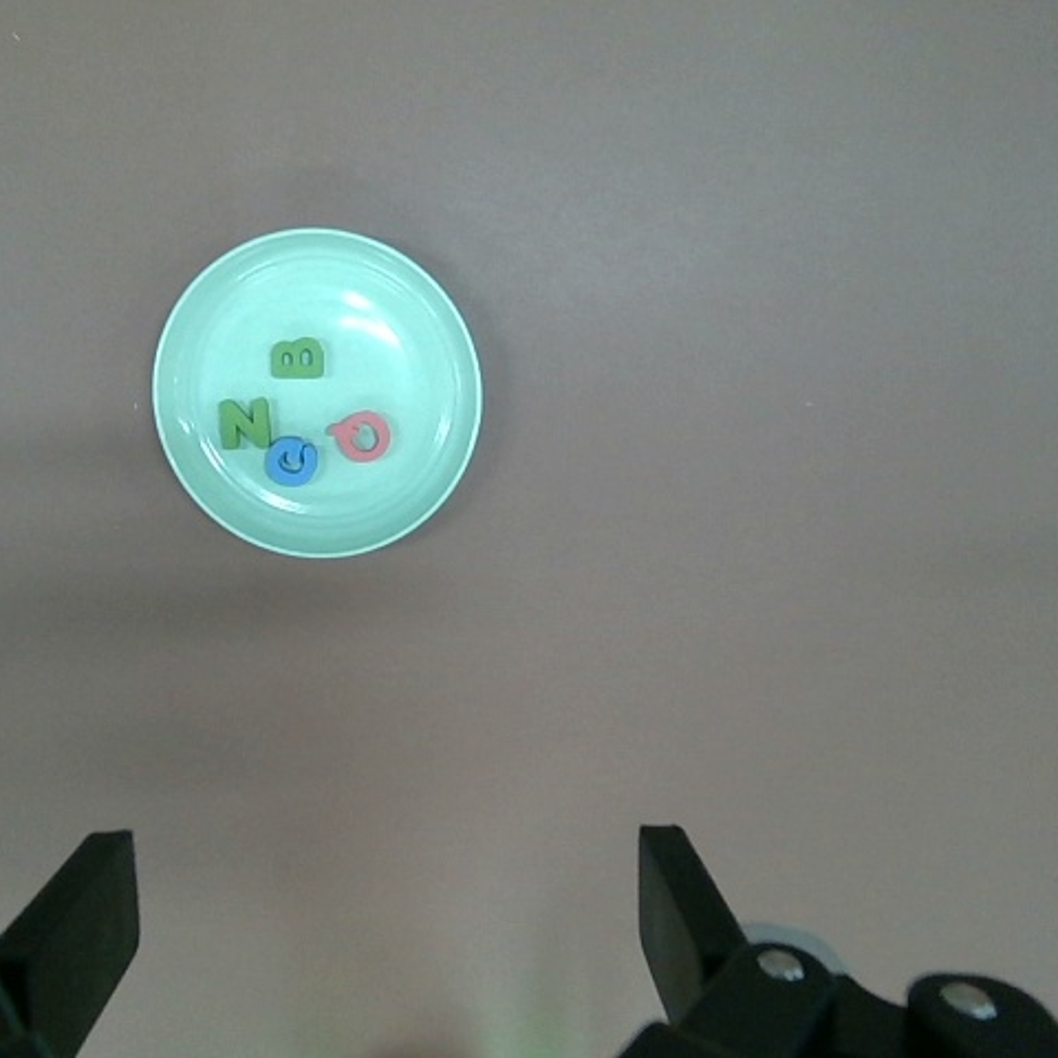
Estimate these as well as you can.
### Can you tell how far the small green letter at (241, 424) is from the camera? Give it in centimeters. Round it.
Close to 53 centimeters.

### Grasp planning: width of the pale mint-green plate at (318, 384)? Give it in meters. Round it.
About 0.20 meters across.

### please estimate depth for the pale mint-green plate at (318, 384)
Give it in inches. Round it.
The pale mint-green plate at (318, 384) sits about 21 inches away.

